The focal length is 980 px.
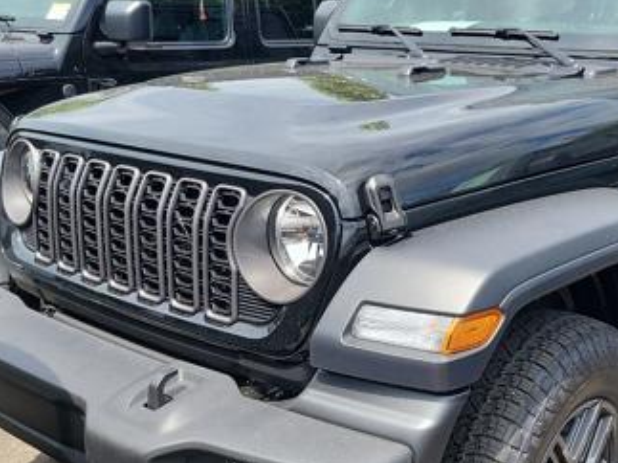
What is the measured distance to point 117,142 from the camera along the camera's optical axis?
2.54 m

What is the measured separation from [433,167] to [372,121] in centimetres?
25

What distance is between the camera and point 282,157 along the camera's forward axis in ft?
7.13

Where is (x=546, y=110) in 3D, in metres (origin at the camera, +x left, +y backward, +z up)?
(-0.63, -2.56, 0.32)

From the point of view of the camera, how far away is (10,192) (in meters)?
2.99

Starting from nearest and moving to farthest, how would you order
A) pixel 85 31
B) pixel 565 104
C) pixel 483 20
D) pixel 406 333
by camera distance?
pixel 406 333, pixel 565 104, pixel 483 20, pixel 85 31

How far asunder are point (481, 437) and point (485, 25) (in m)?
1.72

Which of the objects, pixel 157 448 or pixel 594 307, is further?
pixel 594 307

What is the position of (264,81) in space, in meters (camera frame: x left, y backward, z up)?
(0.13, -3.02, 0.45)

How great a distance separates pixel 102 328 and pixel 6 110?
2.86 meters

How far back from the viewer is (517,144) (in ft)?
7.89

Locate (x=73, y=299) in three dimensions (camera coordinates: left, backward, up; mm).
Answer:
(623, -2715, -183)

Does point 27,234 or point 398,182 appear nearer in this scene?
point 398,182

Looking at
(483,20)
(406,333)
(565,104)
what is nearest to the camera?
(406,333)

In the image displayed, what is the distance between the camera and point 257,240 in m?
2.20

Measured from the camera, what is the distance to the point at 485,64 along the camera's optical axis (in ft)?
10.6

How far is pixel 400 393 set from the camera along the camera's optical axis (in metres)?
2.00

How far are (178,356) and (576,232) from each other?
1.01 meters

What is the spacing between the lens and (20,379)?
8.00 ft

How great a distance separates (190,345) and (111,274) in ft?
1.10

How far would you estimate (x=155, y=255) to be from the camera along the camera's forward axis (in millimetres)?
2429

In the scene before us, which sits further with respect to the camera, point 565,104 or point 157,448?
point 565,104

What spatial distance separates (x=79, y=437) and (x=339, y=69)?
1.55 metres
